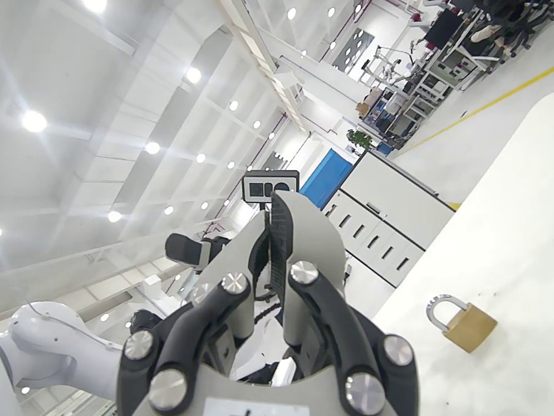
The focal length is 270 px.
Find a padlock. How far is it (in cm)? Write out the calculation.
Pixel: (469, 326)
Endpoints: (446, 337), (469, 303)
Size in the image = sqrt((469 - 446)^2 + (337 - 303)^2) = 41 px
Real size: about 4.3 cm
Depth = focal length * real size / size in the image = 270 * 4.3 / 41 = 28.3 cm
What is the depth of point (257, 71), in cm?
527.1
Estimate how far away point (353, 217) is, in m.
2.498
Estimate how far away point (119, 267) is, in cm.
521.6
